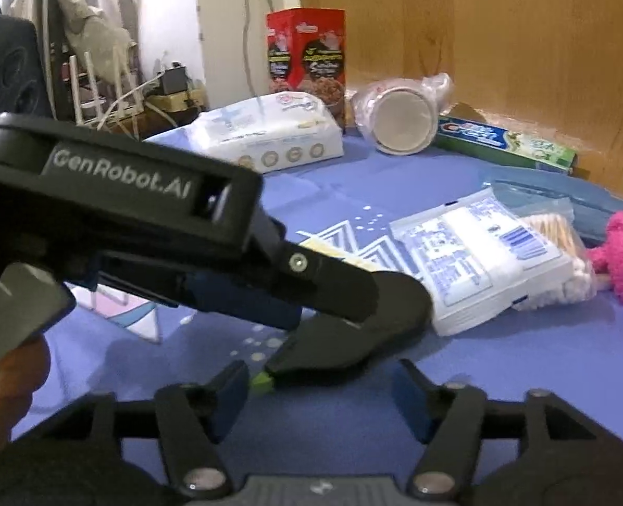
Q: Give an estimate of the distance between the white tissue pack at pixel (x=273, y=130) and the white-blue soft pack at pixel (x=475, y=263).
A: 10.3 inches
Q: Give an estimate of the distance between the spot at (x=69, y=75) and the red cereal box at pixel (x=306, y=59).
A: 22.0 inches
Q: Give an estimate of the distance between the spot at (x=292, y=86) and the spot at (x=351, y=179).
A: 7.8 inches
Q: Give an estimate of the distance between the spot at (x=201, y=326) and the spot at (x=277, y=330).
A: 1.6 inches
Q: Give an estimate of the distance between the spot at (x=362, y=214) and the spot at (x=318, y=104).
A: 6.8 inches
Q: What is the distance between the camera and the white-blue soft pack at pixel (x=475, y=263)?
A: 6.9 inches
